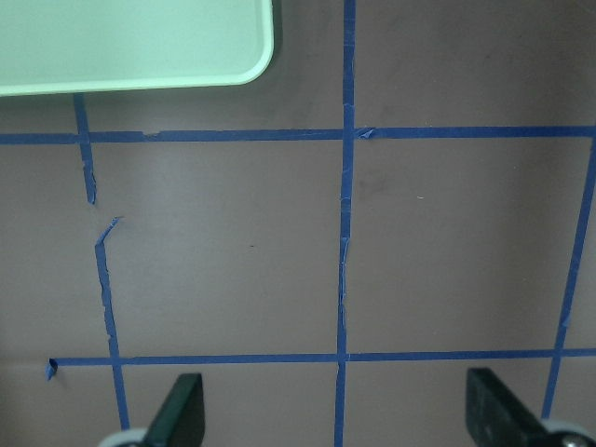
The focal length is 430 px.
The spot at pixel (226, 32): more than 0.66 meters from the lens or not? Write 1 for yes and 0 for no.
0
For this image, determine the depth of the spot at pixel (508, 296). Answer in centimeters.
About 45.4 centimeters
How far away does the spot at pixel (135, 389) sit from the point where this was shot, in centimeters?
About 47.9 centimeters
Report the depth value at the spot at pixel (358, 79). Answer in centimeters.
About 38.6 centimeters
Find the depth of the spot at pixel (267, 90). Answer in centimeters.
About 38.8 centimeters
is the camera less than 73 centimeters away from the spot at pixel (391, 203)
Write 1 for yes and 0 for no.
1
